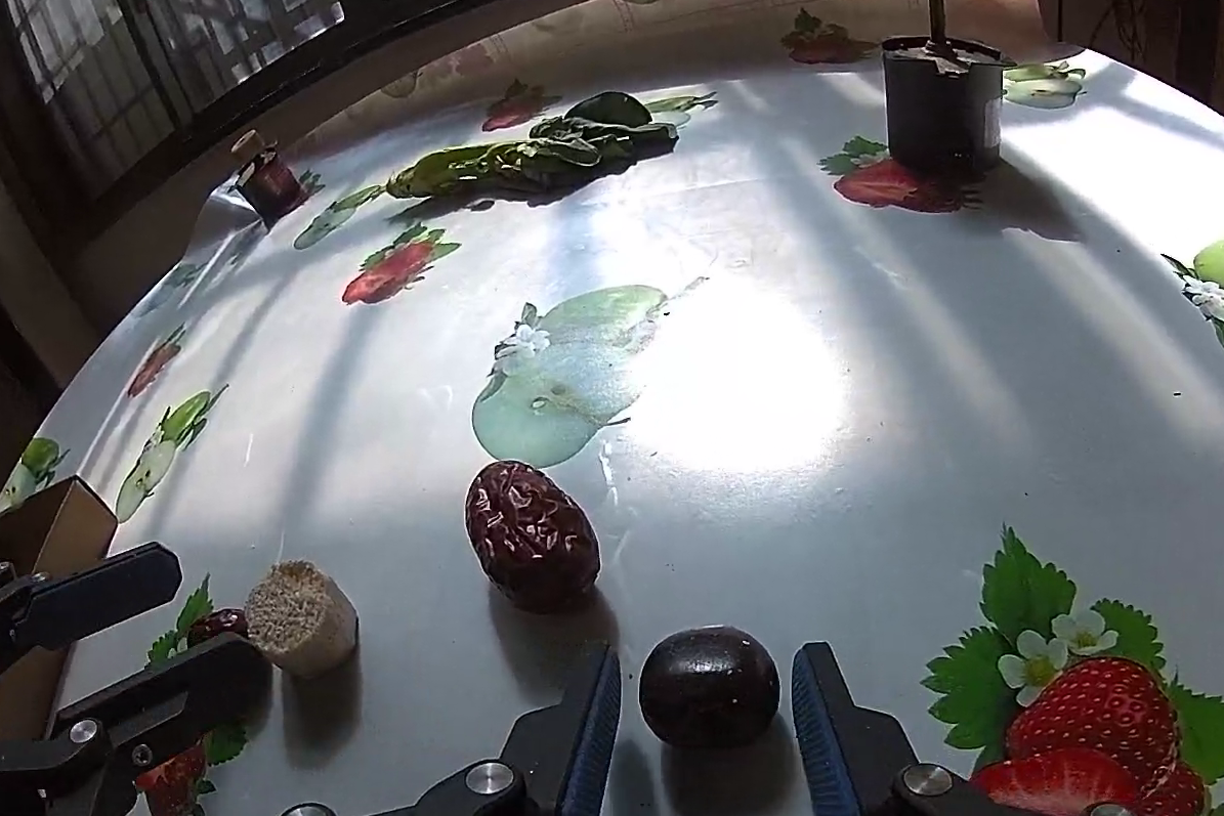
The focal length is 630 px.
I'm about to grab the dark plum at [708, 687]. How wide is it? [cm] A rough figure will do. Use a full sentence.
Answer: The width across the dark plum at [708, 687] works out to 3 cm.
What's the camera depth reading for the small jar at [267, 182]? [cm] A rough figure will do. Use a full sentence.
Answer: From the lens, the small jar at [267, 182] is about 47 cm away.
Is the bigger wrinkled date at [532, 535] or the dark pot at [943, 105] the nearer one? Use a full sentence.
Answer: Of the two, the bigger wrinkled date at [532, 535] and the dark pot at [943, 105], the one nearest the camera is the bigger wrinkled date.
Estimate the distance between the camera and the table at [916, 402]. [cm] A rough figure will do. Use a full sentence.
Answer: The depth of the table at [916, 402] is 17 cm.
